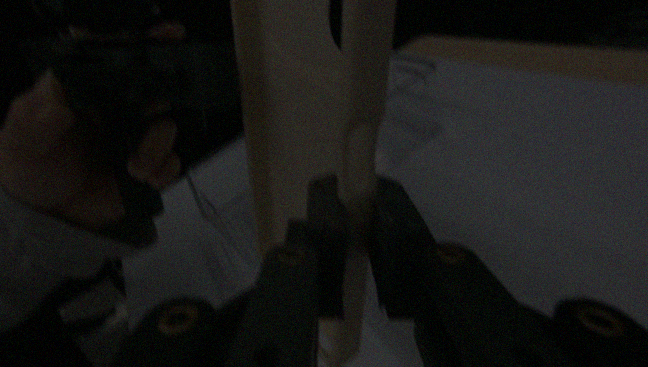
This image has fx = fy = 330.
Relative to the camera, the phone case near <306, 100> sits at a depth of 0.096 metres.
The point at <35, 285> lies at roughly 0.237 metres from the camera.
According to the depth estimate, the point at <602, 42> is 1.368 metres from the camera.
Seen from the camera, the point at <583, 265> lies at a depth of 0.207 metres.
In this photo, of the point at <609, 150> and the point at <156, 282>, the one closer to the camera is the point at <609, 150>.
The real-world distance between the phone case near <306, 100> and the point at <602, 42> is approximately 1.811 metres.
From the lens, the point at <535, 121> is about 0.314 metres away.
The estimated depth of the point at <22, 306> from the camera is 0.244 metres.
